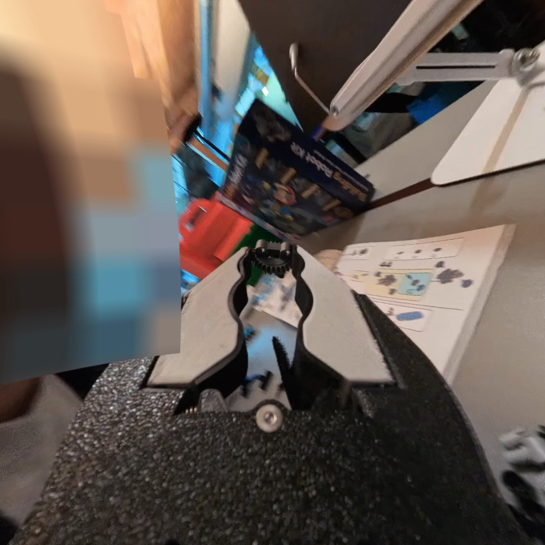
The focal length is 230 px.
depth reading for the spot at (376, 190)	37 centimeters
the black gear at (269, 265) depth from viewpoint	14 centimeters
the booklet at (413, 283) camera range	19 centimeters
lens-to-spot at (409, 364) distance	7 centimeters
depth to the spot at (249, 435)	5 centimeters
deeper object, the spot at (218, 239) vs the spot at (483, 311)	the spot at (218, 239)
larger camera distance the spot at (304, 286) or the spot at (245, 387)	the spot at (245, 387)
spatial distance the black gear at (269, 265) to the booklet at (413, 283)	13 centimeters
